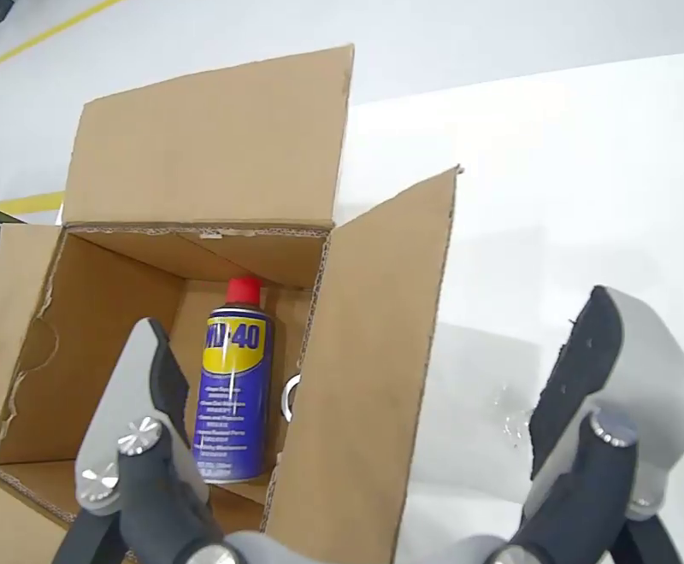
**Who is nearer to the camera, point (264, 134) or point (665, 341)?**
point (665, 341)

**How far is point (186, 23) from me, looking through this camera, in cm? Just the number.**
210.6

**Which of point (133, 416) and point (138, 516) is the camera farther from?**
point (133, 416)

